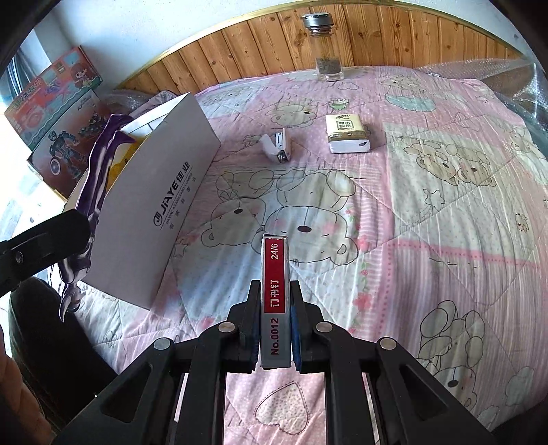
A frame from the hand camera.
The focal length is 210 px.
Q: Please work out how wide the box seen at column 274, row 255 is.
A: 1.4 centimetres
Q: What distance separates the box seen at column 274, row 255 from the camera?
a) 11.0 centimetres b) 21.3 centimetres
A: a) 11.0 centimetres
